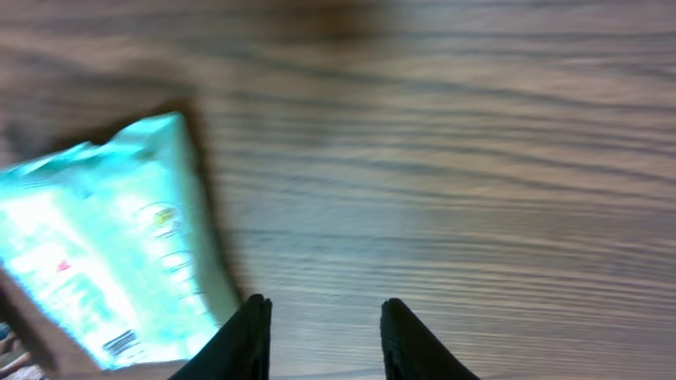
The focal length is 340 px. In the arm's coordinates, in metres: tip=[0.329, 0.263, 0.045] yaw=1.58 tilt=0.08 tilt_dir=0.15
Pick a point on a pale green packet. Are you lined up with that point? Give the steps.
Pale green packet: at (101, 201)
Going straight down, the gripper lands at: (334, 214)
Gap right in the image ~ -0.071 m
Gap up in the image ~ 0.023 m
Image right, in the arm's axes = (cos(yaw), sin(yaw)) = (cos(1.58), sin(1.58)) = (-0.009, 1.000)
Image up, in the arm's axes = (-sin(yaw), cos(yaw)) = (-1.000, -0.009)
Move = gap right * image right + gap up * image up = -0.071 * (-0.009, 1.000) + 0.023 * (-1.000, -0.009) = (-0.022, -0.071) m
Goal = tip + move = (0.329, 0.263) + (-0.022, -0.071) = (0.307, 0.192) m
Distance to move = sqrt((-0.022)**2 + (-0.071)**2) = 0.074 m
Lined up (within 0.02 m)? 0.074 >= 0.02, so no
